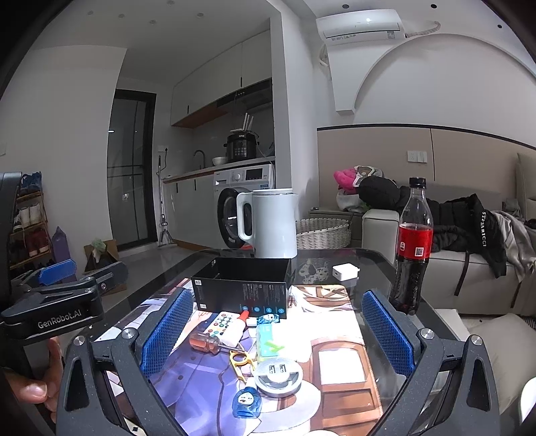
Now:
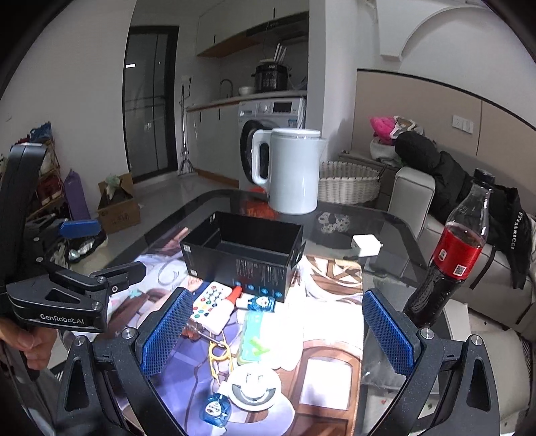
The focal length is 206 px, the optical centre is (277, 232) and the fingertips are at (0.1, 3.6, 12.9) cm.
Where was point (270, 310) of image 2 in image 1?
[276, 321]
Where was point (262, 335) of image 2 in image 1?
[274, 338]
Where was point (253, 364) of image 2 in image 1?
[273, 358]
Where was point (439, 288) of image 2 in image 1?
[408, 273]
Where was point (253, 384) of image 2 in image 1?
[277, 372]
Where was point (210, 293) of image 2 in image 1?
[221, 319]
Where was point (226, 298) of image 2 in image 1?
[237, 318]
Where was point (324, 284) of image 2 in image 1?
[316, 302]
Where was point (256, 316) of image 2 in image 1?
[266, 327]
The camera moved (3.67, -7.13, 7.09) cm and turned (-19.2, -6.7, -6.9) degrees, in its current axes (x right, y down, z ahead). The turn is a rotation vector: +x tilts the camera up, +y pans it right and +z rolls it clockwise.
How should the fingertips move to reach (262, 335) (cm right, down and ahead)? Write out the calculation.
Same point in image 1: (274, 338)
Lens distortion: small
Corrected for the turn = (274, 338) rotated by (19.2, 6.7, 6.9) degrees = (290, 262)
Parallax in y = 262 − 335 = -73 px
Pixels from centre = 262 − 232 = 30 px
Depth = (focal length × move down − pixels from centre × move ahead) ÷ parallax = (206 × (-7.13) − 30 × 7.09) ÷ (-73) = (-1468.78 − 212.7) ÷ (-73) = -1681.48 ÷ (-73) = 23.0 cm
Right of the camera ≈ -1.9 cm
Down from the camera ≈ 12.6 cm
Offset = (right, down, depth) − fingertips = (-1.9, 12.6, 23.0) − (0.1, 3.6, 12.9) = (-2.0, 9.0, 10.1) cm
Between the fingers? no
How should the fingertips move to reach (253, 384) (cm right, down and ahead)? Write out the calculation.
Same point in image 1: (277, 372)
Lens distortion: too large to triangulate
Estimated depth ≈ 17.4 cm
Right of the camera ≈ -2.6 cm
Down from the camera ≈ 16.1 cm
Offset = (right, down, depth) − fingertips = (-2.6, 16.1, 17.4) − (0.1, 3.6, 12.9) = (-2.7, 12.5, 4.5) cm
Between the fingers? no
